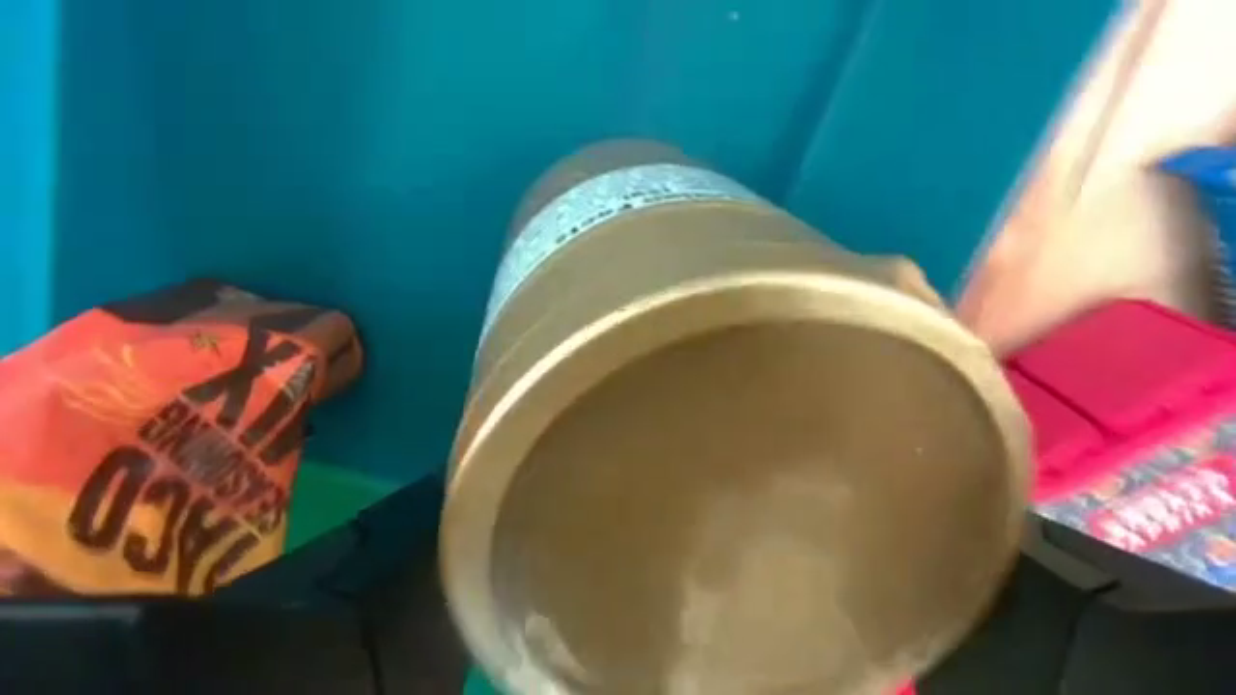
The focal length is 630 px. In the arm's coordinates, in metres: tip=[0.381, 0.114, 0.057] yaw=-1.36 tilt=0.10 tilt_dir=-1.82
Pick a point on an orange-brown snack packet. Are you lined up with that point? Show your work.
Orange-brown snack packet: at (161, 394)
Spot straight below the gripper: (681, 463)
Error right in the picture ~ -0.089 m
Error up in the picture ~ 0.012 m
Picture right, in the arm's axes = (cos(yaw), sin(yaw)) = (cos(-1.36), sin(-1.36)) = (0.209, -0.978)
Picture up, in the arm's axes = (-sin(yaw), cos(yaw)) = (0.978, 0.209)
Move = error right * picture right + error up * picture up = -0.089 * (0.209, -0.978) + 0.012 * (0.978, 0.209) = (-0.007, 0.090) m
Goal = tip + move = (0.381, 0.114) + (-0.007, 0.090) = (0.374, 0.204) m
Length of the move = sqrt((-0.007)**2 + 0.090**2) = 0.090 m
Lined up (within 0.02 m)? 0.090 >= 0.02, so no
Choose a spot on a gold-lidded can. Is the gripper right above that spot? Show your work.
Gold-lidded can: at (740, 456)
Spot straight below the gripper: (681, 463)
Error right in the picture ~ -0.002 m
Error up in the picture ~ 0.024 m
Picture right, in the arm's axes = (cos(yaw), sin(yaw)) = (cos(-1.36), sin(-1.36)) = (0.209, -0.978)
Picture up, in the arm's axes = (-sin(yaw), cos(yaw)) = (0.978, 0.209)
Move = error right * picture right + error up * picture up = -0.002 * (0.209, -0.978) + 0.024 * (0.978, 0.209) = (0.023, 0.007) m
Goal = tip + move = (0.381, 0.114) + (0.023, 0.007) = (0.404, 0.121) m
Length of the move = sqrt(0.023**2 + 0.007**2) = 0.024 m
Lined up (within 0.02 m)? 0.024 >= 0.02, so no
